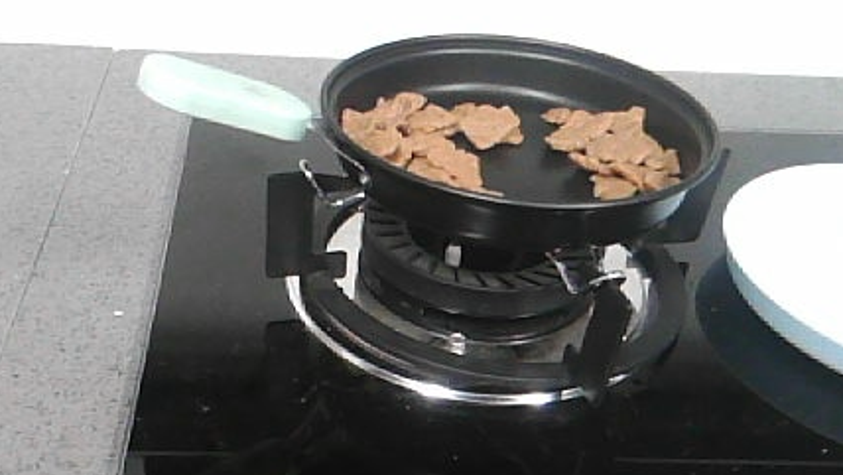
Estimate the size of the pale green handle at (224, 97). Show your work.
Physical size ≈ 6.3 cm
Opposite edges: (139, 73), (309, 122)
Size in the image = √((309 - 139)² + (122 - 73)²) = 177 px
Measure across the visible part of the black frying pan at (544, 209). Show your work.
Physical size ≈ 21.3 cm
Opposite edges: (153, 98), (712, 168)
Size in the image = √((712 - 153)² + (168 - 98)²) = 563 px
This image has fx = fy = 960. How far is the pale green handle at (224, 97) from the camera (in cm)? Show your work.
Distance = focal length × physical size / size in the image = 960 × 6.3 / 177 = 34.2 cm
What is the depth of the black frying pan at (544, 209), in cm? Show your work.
Distance = focal length × physical size / size in the image = 960 × 21.3 / 563 = 36.3 cm
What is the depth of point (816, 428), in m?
0.392
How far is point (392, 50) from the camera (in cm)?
45.5
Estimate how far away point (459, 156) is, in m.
0.409
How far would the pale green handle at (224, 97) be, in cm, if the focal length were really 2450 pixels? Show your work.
Distance = focal length × physical size / size in the image = 2450 × 6.3 / 177 = 87.2 cm
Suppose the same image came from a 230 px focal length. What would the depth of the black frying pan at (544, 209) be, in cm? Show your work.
Distance = focal length × physical size / size in the image = 230 × 21.3 / 563 = 8.7 cm
